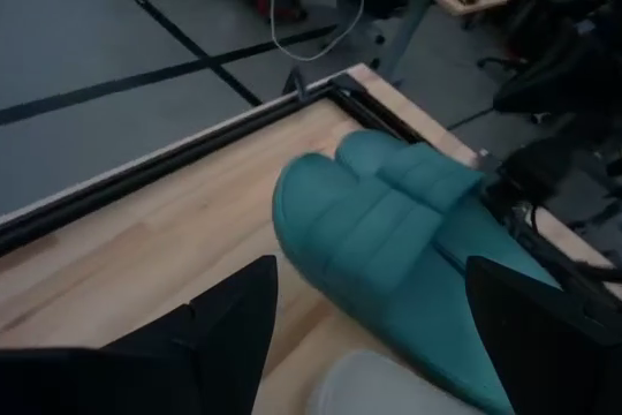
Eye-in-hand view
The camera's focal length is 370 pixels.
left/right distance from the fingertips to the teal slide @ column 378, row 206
right: 2.0 cm
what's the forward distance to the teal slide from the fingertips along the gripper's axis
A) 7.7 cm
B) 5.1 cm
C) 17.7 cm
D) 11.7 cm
C)
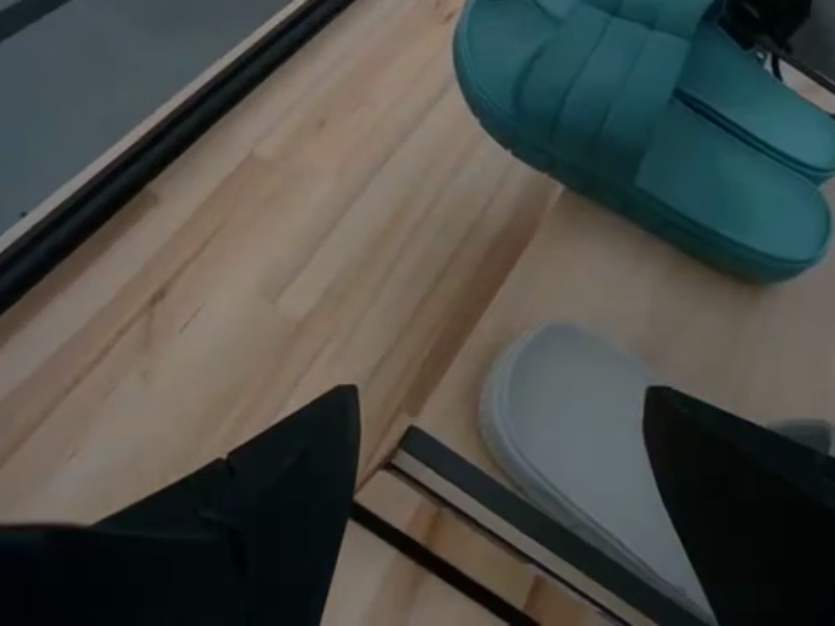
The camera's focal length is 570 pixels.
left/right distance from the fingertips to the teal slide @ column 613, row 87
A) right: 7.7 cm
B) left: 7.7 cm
A)
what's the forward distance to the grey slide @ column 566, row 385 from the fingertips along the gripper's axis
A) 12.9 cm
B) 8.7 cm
A)
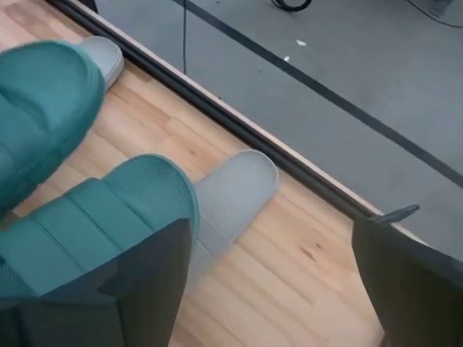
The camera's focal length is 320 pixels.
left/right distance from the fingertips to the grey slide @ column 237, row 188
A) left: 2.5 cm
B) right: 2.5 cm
A)
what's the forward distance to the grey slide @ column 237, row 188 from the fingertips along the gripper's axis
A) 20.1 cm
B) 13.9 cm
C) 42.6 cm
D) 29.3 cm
D)
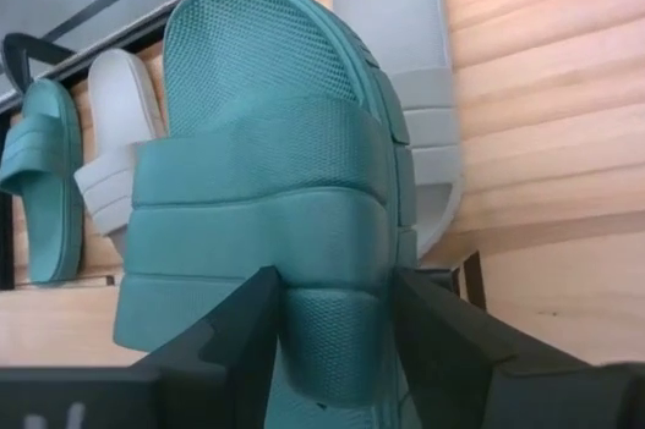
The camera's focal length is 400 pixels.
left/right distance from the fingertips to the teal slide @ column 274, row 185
left: 1.8 cm
